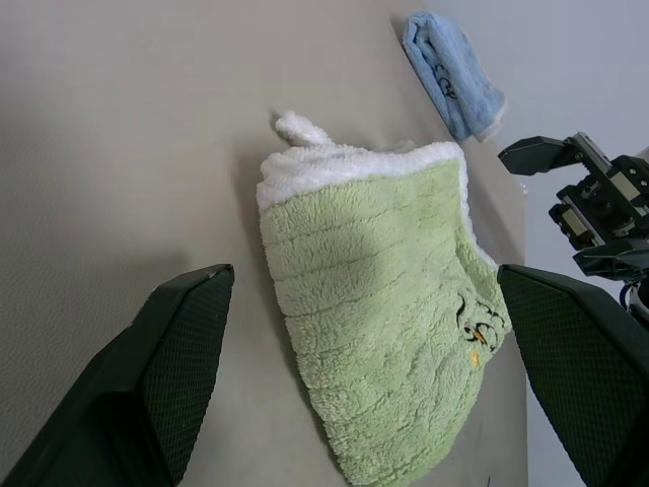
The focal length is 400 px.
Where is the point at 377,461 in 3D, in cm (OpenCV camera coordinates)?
(1.8, 7.5, 13.7)

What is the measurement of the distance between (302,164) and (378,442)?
99mm

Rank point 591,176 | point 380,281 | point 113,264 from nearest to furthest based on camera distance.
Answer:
point 113,264 → point 380,281 → point 591,176

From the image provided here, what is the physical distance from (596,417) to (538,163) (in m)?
0.24

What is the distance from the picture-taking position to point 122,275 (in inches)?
4.16

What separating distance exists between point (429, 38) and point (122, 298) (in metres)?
0.40

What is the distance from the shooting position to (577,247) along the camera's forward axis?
25.7cm

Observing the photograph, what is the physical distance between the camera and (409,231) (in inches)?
6.83

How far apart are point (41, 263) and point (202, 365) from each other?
0.160 feet

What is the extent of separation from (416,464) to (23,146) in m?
0.16

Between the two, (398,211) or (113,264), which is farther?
(398,211)

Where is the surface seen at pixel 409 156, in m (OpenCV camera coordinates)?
(0.038, -0.040, 0.180)

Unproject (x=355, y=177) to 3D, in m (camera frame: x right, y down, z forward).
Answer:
(0.010, -0.023, 0.136)

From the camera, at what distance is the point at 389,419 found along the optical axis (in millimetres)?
139

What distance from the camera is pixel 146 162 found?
0.404ft

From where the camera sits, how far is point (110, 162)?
0.375 feet

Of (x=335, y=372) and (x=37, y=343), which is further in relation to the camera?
(x=335, y=372)

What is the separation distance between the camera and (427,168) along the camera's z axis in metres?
0.19

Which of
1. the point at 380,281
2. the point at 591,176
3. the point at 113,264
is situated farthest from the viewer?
the point at 591,176

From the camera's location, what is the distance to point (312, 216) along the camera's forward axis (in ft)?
0.42

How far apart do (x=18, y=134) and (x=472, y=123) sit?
396 mm

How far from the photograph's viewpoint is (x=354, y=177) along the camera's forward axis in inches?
5.33

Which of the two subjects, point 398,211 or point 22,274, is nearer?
point 22,274
